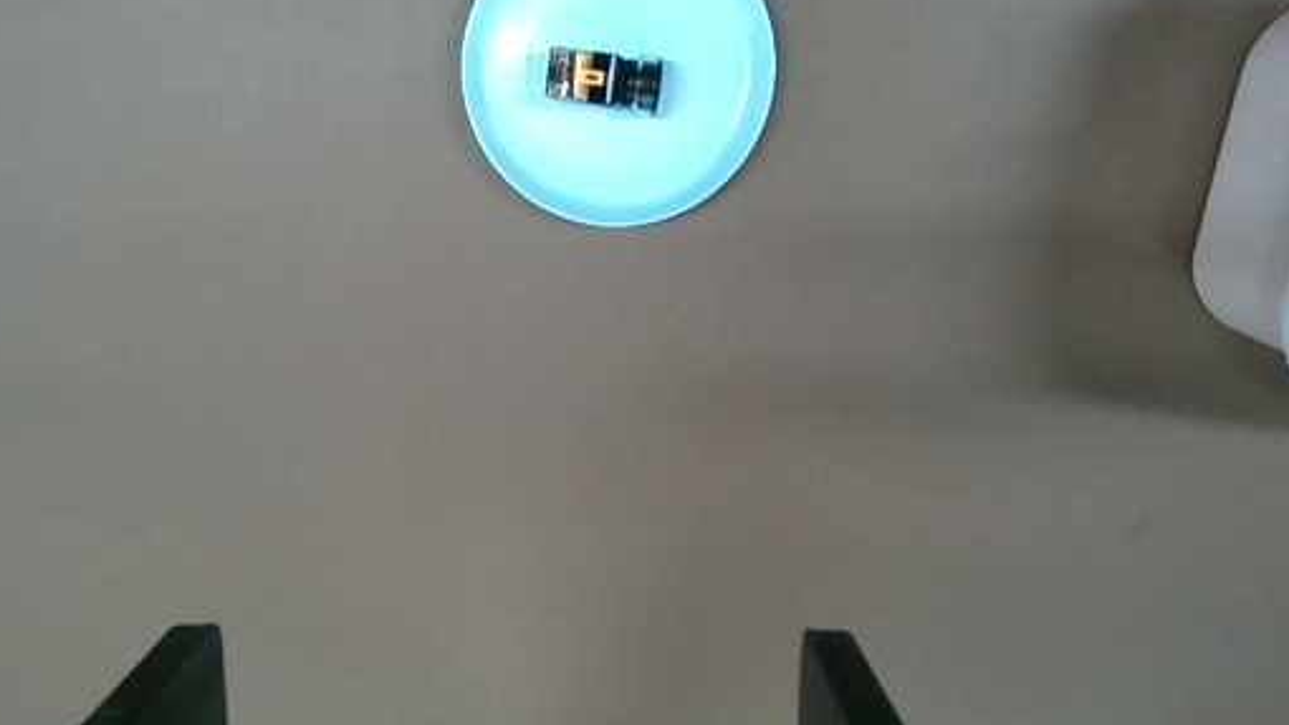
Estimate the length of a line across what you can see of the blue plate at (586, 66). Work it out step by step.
Actual size ≈ 18.4 cm
Edges: (463, 66), (774, 66)
Size in pixels = 774 − 463 = 311 px
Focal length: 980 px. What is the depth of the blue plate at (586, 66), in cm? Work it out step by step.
Distance = focal length × actual size / size in pixels = 980 × 18.4 / 311 = 58.0 cm
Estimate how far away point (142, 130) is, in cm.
61.9
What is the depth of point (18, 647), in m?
0.699
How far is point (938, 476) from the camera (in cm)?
63.3
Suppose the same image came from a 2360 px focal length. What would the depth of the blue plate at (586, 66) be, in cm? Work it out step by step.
Distance = focal length × actual size / size in pixels = 2360 × 18.4 / 311 = 139.6 cm
